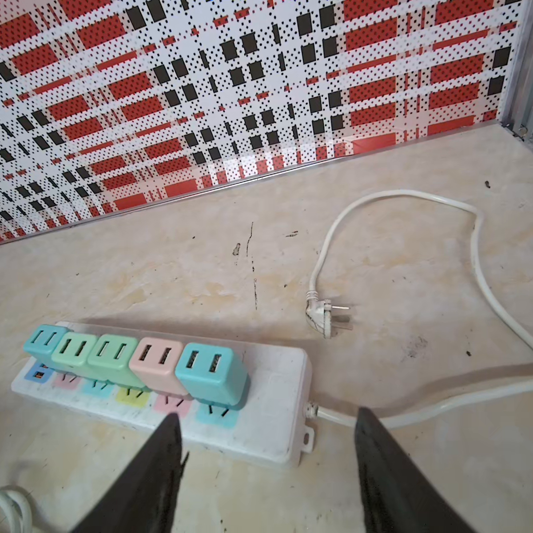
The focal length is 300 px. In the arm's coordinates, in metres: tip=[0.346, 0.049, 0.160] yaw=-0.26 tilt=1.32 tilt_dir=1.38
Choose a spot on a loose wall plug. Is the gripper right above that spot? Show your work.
Loose wall plug: pixel (326, 316)
Where the gripper would land: (323, 522)
Gap right in the picture: about 0.027 m
Gap up in the picture: about 0.123 m
Picture right, in the arm's axes = (cos(yaw), sin(yaw)) = (cos(-0.26), sin(-0.26)) = (0.966, -0.257)
Picture up, in the arm's axes = (-sin(yaw), cos(yaw)) = (0.257, 0.966)
Move = gap right * picture right + gap up * picture up = 0.027 * (0.966, -0.257) + 0.123 * (0.257, 0.966) = (0.058, 0.112) m
Target = tip + move = (0.346, 0.049) + (0.058, 0.112) = (0.404, 0.161) m
Length of the move = sqrt(0.058^2 + 0.112^2) = 0.126 m
Lined up (within 0.02 m)? 0.126 >= 0.02, so no
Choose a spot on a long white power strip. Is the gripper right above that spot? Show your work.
Long white power strip: pixel (276, 383)
Where the gripper would land: (323, 522)
Gap right in the picture: about -0.020 m
Gap up in the picture: about 0.073 m
Picture right, in the arm's axes = (cos(yaw), sin(yaw)) = (cos(-0.26), sin(-0.26)) = (0.966, -0.257)
Picture up, in the arm's axes = (-sin(yaw), cos(yaw)) = (0.257, 0.966)
Move = gap right * picture right + gap up * picture up = -0.020 * (0.966, -0.257) + 0.073 * (0.257, 0.966) = (-0.001, 0.076) m
Target = tip + move = (0.346, 0.049) + (-0.001, 0.076) = (0.345, 0.125) m
Length of the move = sqrt((-0.001)^2 + 0.076^2) = 0.076 m
Lined up (within 0.02 m)? 0.076 >= 0.02, so no
